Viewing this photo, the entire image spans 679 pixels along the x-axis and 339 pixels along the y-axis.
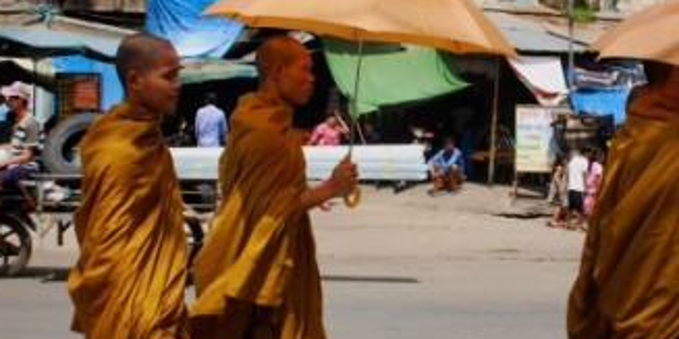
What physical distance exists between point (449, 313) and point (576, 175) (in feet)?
23.6

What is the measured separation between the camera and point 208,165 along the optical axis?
37.9 feet

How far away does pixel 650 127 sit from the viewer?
373 cm

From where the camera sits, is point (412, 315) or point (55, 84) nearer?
point (412, 315)

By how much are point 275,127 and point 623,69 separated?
15.5 metres

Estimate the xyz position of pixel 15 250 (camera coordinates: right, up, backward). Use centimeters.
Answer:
(-284, -71, -1044)

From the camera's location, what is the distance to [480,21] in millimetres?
4561

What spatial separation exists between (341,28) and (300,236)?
2.82ft

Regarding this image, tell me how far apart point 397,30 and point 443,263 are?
8425mm

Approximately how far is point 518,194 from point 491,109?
3.09m

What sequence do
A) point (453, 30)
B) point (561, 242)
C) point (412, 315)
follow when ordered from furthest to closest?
point (561, 242) > point (412, 315) > point (453, 30)

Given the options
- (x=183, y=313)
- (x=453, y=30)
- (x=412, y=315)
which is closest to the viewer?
(x=183, y=313)

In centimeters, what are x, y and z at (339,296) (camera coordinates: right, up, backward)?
(0, -103, -945)

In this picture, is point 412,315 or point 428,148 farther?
point 428,148

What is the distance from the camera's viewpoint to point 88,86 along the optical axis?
18769 mm

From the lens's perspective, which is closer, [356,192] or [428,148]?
[356,192]

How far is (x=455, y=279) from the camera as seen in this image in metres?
10.8

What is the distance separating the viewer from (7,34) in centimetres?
1558

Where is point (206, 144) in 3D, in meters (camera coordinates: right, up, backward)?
(-1.82, 0.35, -16.01)

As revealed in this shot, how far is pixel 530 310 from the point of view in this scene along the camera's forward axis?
871 centimetres

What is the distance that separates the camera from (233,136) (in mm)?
4330

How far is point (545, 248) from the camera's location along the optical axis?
536 inches

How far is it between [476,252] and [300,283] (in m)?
9.23
